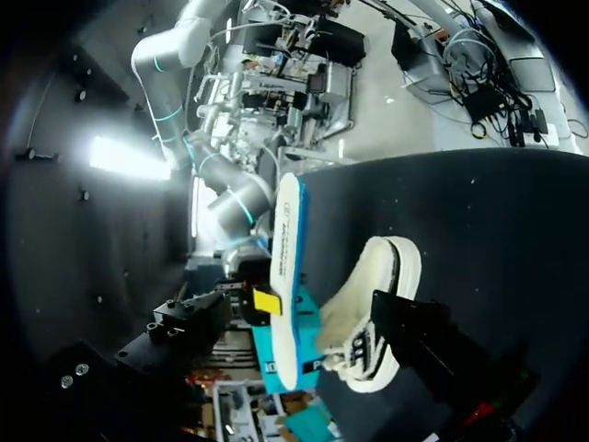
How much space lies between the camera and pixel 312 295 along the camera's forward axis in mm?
547

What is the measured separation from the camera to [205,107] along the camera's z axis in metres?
1.094

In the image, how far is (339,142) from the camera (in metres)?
1.861

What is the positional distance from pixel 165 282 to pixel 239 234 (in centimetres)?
502.0

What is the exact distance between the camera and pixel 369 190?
1.069 ft

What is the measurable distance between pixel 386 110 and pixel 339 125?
624 mm

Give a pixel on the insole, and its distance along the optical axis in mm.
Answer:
(286, 249), 170 mm

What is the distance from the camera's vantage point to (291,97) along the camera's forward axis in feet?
10.121

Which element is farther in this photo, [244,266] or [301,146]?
[301,146]

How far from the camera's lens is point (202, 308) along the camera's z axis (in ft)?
0.239

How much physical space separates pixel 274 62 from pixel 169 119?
7.217ft

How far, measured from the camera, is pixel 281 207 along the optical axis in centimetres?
18.3

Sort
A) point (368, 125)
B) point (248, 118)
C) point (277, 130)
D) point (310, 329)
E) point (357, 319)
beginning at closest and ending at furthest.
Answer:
point (357, 319)
point (310, 329)
point (368, 125)
point (248, 118)
point (277, 130)

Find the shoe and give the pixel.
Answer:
(368, 313)

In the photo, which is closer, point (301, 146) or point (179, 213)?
point (301, 146)

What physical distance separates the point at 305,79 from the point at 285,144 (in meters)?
1.041

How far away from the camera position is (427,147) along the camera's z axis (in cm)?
86.6

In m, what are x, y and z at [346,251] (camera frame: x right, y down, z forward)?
(0.095, 0.051, 0.390)

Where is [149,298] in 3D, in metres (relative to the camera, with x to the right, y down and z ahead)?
(-3.253, 1.553, 3.057)
